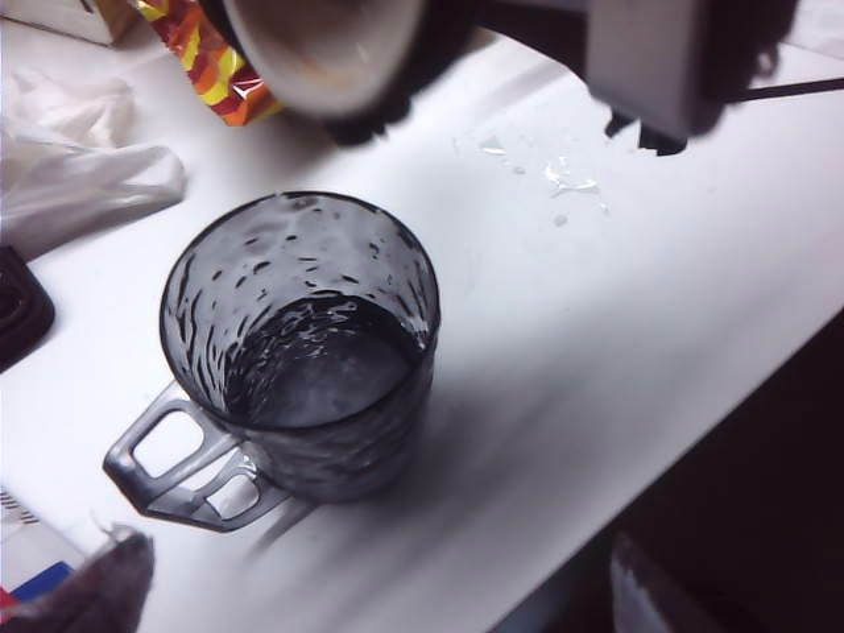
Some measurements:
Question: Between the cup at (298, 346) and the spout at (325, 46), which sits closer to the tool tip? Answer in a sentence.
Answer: Relative to the fingertips, the closer of the cup at (298, 346) and the spout at (325, 46) is the spout.

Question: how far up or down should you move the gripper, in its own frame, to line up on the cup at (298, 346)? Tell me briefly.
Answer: It's 1.9 inches down in the gripper's frame.

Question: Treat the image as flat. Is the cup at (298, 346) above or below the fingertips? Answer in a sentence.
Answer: The cup at (298, 346) appears above the fingertips in the image.

